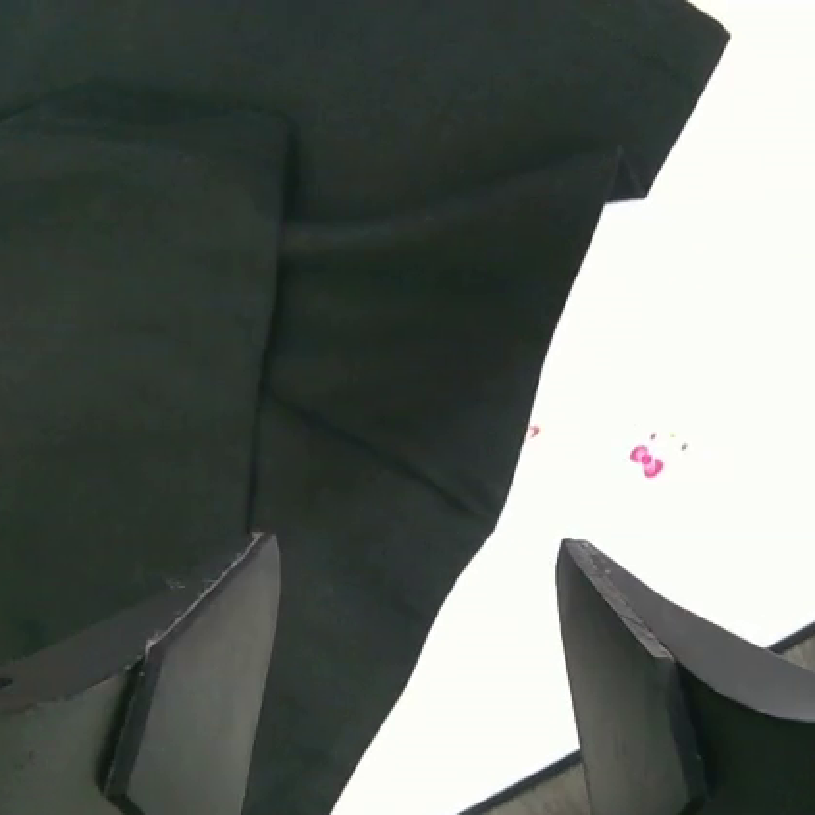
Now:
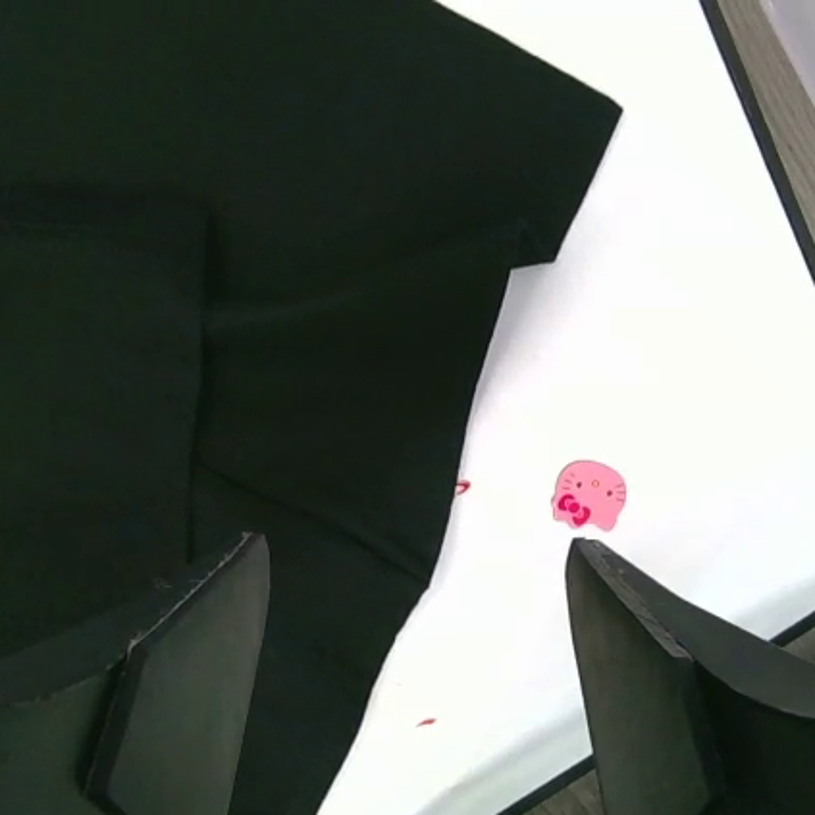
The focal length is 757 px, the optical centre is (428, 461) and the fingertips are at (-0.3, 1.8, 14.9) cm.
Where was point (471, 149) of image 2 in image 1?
[568, 71]
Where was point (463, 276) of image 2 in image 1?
[552, 207]
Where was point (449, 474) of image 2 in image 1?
[521, 417]
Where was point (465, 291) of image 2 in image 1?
[553, 223]
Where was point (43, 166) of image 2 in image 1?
[122, 66]
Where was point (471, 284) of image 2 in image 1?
[560, 215]
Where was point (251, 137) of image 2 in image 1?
[339, 45]
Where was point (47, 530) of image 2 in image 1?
[110, 450]
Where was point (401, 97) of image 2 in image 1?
[499, 9]
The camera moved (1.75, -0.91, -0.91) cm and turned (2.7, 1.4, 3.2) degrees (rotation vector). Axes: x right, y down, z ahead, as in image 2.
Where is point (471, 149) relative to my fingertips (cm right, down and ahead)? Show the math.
In image 1: (568, 71)
Lens distortion: small
Without the rotation = (568, 71) rotated by (-2.7, -1.4, -3.2) degrees = (526, 110)
Shift in x = 526 - 471 = 55 px
Pixels from centre = 526 - 428 = 98 px
Depth = (focal length · move right - pixels from centre · move ahead) / shift = (757 · 1.75 - 98 · (-0.91)) / 55 = (1324.75 - (-89.18)) / 55 = 1413.93 / 55 = 25.7 cm
Right of the camera = (x - centre x) · depth / focal length = (471 - 428) · 25.7 / 757 = 1.5 cm
Down from the camera = (y - centre y) · depth / focal length = (149 - 461) · 25.7 / 757 = -10.6 cm
From the fingertips = (right, down, depth) - fingertips = (1.5, -10.6, 25.7) - (-0.3, 1.8, 14.9) = (1.8, -12.4, 10.8) cm
Would the fingertips close on that exact spot? no
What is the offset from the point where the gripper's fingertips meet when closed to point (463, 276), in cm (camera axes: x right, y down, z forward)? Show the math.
In image 1: (552, 207)
Lens distortion: small
Without the rotation = (552, 207) rotated by (-2.7, -1.4, -3.2) degrees = (518, 241)
Shift in x = 518 - 463 = 55 px
Pixels from centre = 518 - 428 = 90 px
Depth = (focal length · move right - pixels from centre · move ahead) / shift = (757 · 1.75 - 90 · (-0.91)) / 55 = (1324.75 - (-81.9)) / 55 = 1406.65 / 55 = 25.6 cm
Right of the camera = (x - centre x) · depth / focal length = (463 - 428) · 25.6 / 757 = 1.2 cm
Down from the camera = (y - centre y) · depth / focal length = (276 - 461) · 25.6 / 757 = -6.3 cm
From the fingertips = (right, down, depth) - fingertips = (1.2, -6.3, 25.6) - (-0.3, 1.8, 14.9) = (1.5, -8.1, 10.7) cm
Would the fingertips close on that exact spot? no
